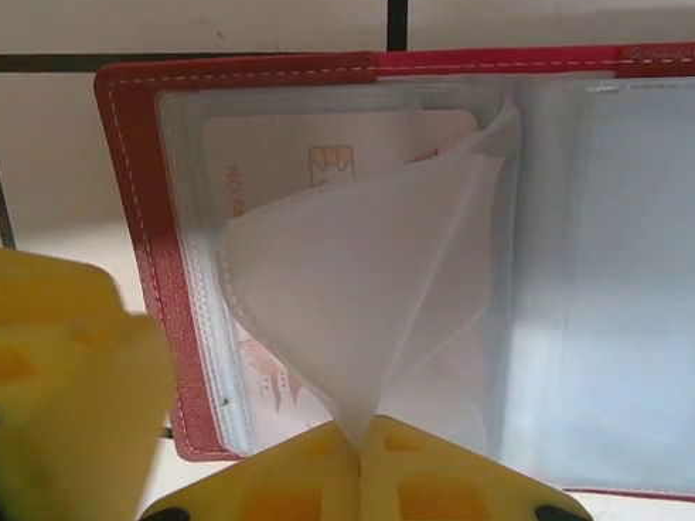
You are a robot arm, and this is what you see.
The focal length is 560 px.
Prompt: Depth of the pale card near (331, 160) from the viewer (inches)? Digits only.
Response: 4.4

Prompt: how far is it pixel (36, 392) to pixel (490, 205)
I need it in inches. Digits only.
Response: 3.3

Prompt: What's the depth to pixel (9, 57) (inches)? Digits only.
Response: 4.9

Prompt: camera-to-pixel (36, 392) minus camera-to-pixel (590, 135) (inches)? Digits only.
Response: -1.6

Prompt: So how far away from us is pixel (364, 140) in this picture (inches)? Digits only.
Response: 4.3

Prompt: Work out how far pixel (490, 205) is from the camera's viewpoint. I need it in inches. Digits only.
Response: 4.3

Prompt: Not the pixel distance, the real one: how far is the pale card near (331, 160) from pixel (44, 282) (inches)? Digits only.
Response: 2.2

